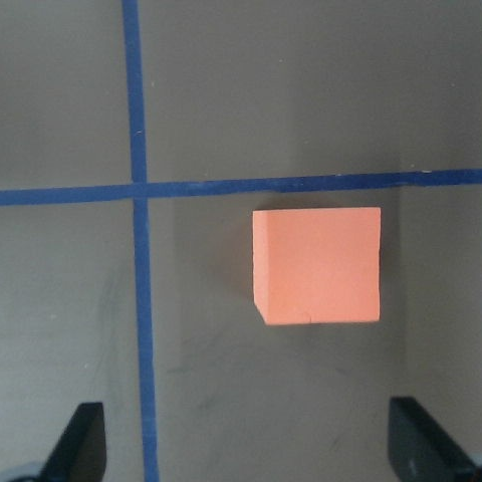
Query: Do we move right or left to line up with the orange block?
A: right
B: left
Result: A
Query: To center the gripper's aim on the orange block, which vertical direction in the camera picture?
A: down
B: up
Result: B
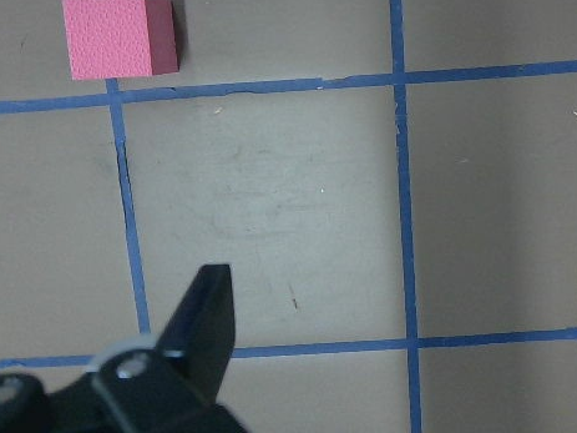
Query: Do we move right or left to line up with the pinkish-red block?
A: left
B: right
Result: A
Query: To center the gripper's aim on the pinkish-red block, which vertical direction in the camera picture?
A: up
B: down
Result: A
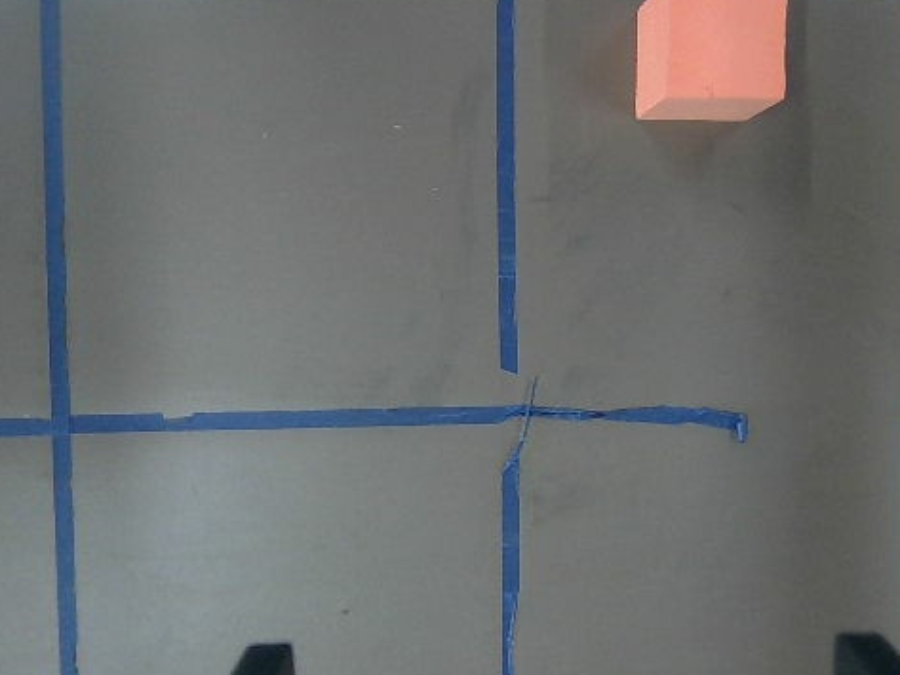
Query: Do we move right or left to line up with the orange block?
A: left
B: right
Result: B
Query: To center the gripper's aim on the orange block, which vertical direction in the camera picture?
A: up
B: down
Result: A
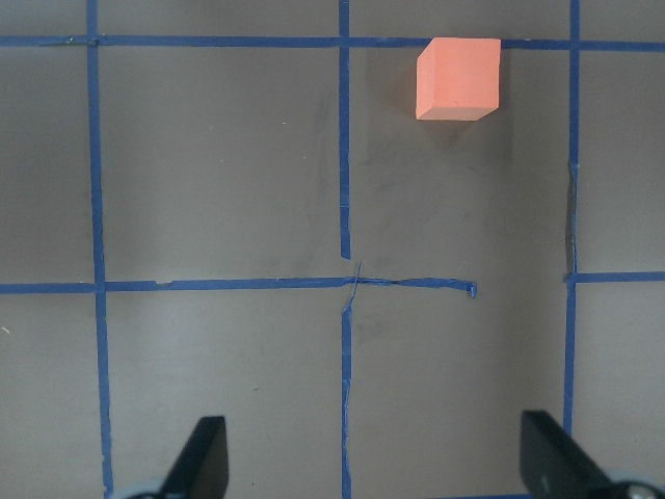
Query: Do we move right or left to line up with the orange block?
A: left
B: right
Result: B
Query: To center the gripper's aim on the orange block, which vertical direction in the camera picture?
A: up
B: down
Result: A
